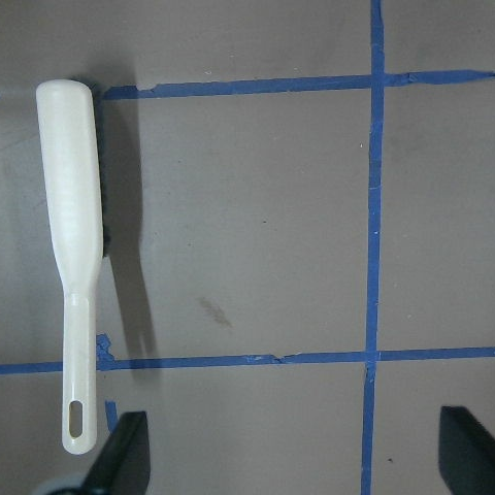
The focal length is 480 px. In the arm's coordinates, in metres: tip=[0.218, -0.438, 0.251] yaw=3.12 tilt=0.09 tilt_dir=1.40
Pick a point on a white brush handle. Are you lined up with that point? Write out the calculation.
White brush handle: at (65, 113)
Where the gripper would land: (272, 255)
Error right in the image ≈ -0.144 m
Error up in the image ≈ 0.117 m
Image right, in the arm's axes = (cos(yaw), sin(yaw)) = (cos(3.12), sin(3.12)) = (-1.000, 0.022)
Image up, in the arm's axes = (-sin(yaw), cos(yaw)) = (-0.022, -1.000)
Move = error right × image right + error up × image up = -0.144 × (-1.000, 0.022) + 0.117 × (-0.022, -1.000) = (0.141, -0.120) m
New position = tip + move = (0.218, -0.438) + (0.141, -0.120) = (0.359, -0.558) m
Distance to move = √(0.141² + (-0.120)²) = 0.185 m
Lined up (within 0.02 m)? 0.185 ≥ 0.02, so no
